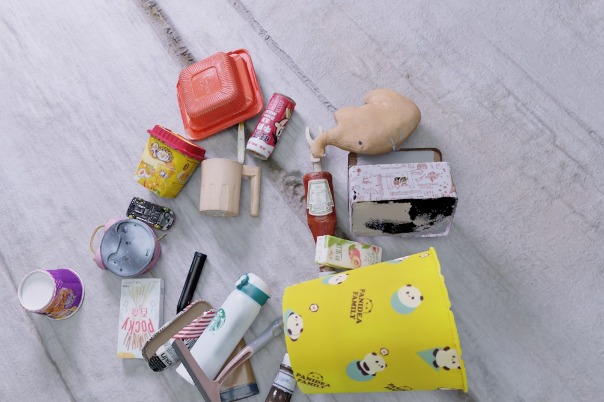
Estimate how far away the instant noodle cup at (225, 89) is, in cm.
115.8
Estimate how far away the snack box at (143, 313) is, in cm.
110.3
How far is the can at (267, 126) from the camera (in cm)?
113.1
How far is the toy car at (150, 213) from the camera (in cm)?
115.1
